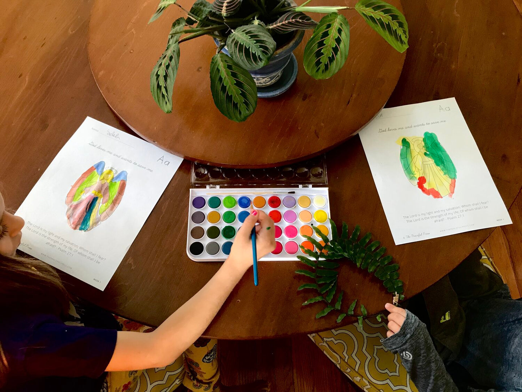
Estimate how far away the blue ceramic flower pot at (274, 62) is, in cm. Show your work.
Edge pixels: (303, 30), (257, 86)
Actual size: about 14.8 cm
Size in pixels = sqrt((303 - 257)^2 + (86 - 30)^2) = 72 px
Focal length: about 350 px
Distance = focal length * actual size / size in pixels = 350 * 14.8 / 72 = 71.9 cm
